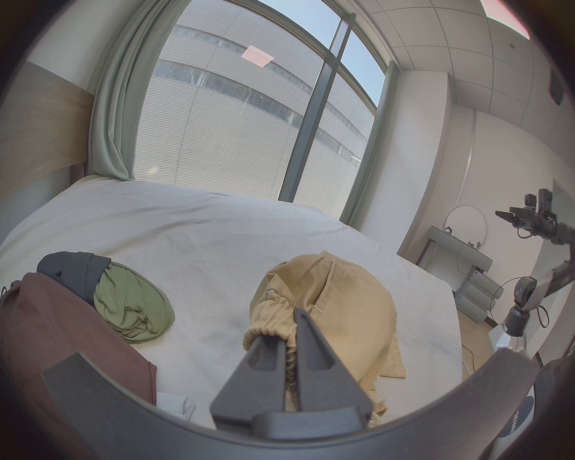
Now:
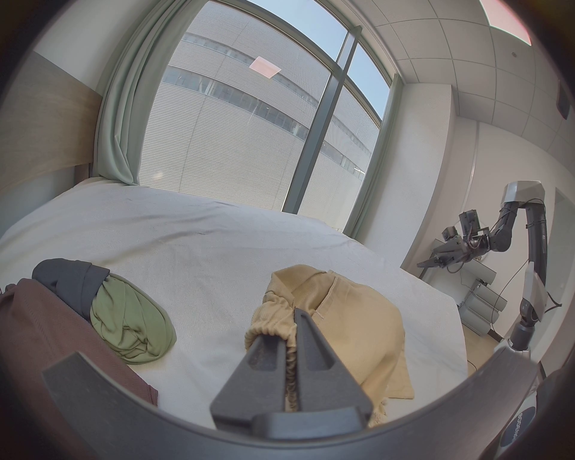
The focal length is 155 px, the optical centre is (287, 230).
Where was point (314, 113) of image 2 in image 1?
[308, 101]
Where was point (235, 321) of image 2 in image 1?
[230, 301]
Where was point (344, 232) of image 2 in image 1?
[340, 219]
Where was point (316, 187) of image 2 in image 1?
[312, 175]
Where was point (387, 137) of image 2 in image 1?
[383, 124]
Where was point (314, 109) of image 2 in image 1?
[308, 96]
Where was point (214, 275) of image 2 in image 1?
[210, 260]
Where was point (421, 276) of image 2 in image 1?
[418, 262]
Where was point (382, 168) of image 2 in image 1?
[378, 155]
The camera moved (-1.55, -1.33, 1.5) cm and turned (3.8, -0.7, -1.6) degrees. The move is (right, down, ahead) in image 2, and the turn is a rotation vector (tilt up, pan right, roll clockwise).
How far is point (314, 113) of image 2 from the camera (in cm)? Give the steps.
Same point in image 1: (308, 101)
Lens distortion: too large to triangulate
Depth ≈ 130.9 cm
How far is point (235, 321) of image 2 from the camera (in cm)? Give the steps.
Same point in image 1: (230, 301)
Lens distortion: too large to triangulate
Depth ≈ 23.4 cm
